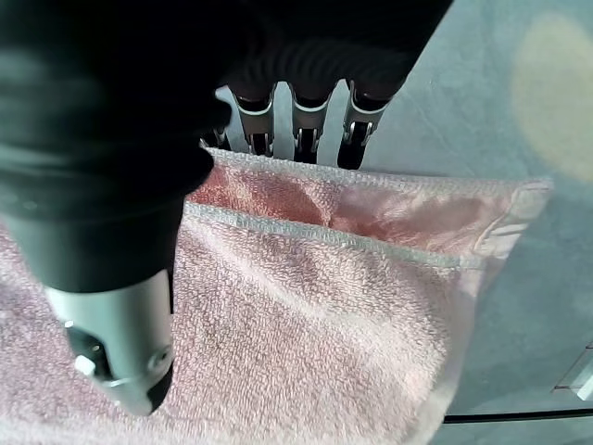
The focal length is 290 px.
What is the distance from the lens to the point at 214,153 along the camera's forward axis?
14.1 cm

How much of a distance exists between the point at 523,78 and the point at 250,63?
0.725 ft

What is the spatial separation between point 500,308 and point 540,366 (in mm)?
112

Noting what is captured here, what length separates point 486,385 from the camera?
317 mm

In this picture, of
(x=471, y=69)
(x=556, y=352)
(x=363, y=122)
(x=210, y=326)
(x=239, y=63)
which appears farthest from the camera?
(x=556, y=352)

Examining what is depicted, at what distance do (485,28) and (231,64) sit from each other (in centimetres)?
21.0

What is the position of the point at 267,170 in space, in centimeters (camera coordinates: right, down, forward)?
(-0.7, -3.6, 15.6)

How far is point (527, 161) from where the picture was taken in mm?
215

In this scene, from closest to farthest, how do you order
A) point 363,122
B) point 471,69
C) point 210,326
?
1. point 363,122
2. point 210,326
3. point 471,69

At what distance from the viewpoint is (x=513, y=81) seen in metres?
0.196

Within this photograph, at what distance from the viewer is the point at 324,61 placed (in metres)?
0.083

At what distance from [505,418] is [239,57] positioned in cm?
46.6

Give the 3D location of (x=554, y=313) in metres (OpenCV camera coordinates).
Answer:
(0.265, 0.074, 0.279)

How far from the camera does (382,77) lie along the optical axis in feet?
0.311

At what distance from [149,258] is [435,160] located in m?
0.207

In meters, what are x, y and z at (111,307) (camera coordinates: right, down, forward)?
(-0.036, 0.015, 0.062)

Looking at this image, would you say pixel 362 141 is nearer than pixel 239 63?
No

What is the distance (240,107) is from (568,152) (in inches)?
9.87

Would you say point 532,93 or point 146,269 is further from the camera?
point 532,93

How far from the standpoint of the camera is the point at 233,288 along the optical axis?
0.163 metres

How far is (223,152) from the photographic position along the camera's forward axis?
0.484ft

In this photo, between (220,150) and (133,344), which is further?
(220,150)

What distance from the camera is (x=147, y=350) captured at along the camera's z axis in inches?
2.89
